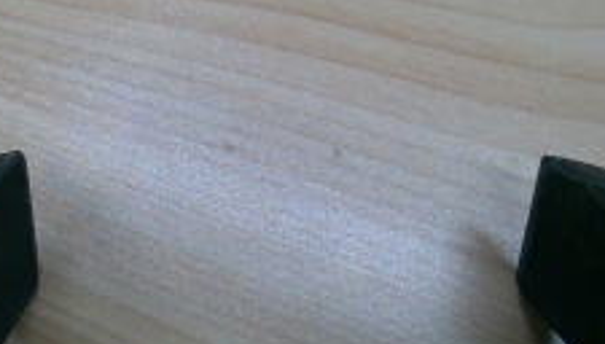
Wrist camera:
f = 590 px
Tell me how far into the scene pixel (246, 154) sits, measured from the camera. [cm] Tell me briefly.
Pixel (246, 154) appears at a camera distance of 11.1 centimetres.
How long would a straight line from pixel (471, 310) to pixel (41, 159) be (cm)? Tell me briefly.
The straight-line distance between pixel (471, 310) and pixel (41, 159) is 8.2 centimetres.
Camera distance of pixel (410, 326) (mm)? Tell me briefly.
Along the camera's viewing axis, pixel (410, 326) is 101 millimetres out.
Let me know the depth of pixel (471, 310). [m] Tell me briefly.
From where the picture was taken, pixel (471, 310) is about 0.104 metres away.
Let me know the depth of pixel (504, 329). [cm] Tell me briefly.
Looking through the camera, pixel (504, 329) is about 10.3 centimetres away.
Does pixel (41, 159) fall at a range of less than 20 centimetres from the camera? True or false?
true
